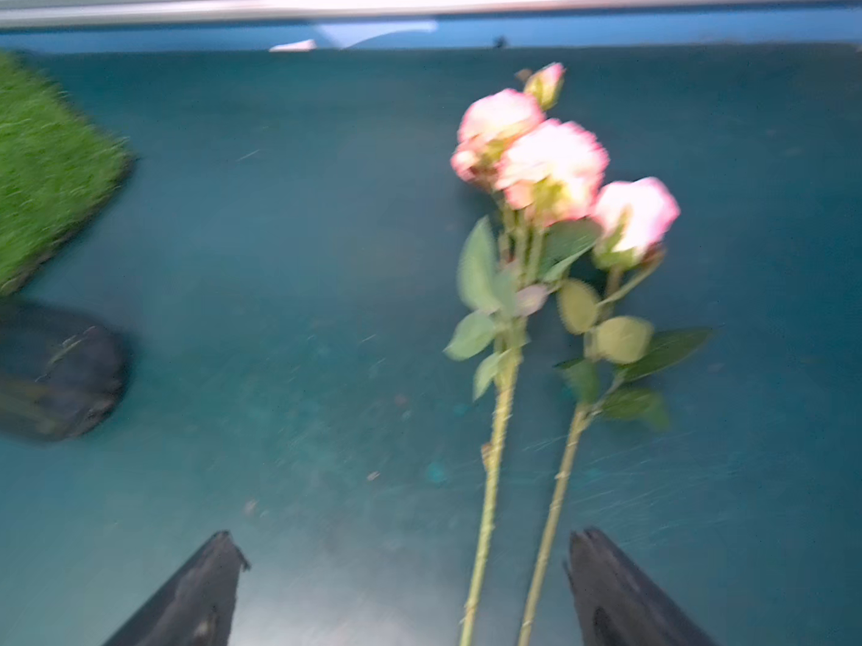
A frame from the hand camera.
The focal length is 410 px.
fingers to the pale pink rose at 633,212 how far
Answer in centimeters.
Roughly 29 cm.
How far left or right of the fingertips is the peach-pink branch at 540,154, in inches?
Right by 4 in.
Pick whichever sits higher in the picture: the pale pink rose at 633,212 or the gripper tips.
The pale pink rose at 633,212.
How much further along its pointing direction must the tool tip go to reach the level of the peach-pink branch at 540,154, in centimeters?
Roughly 25 cm.
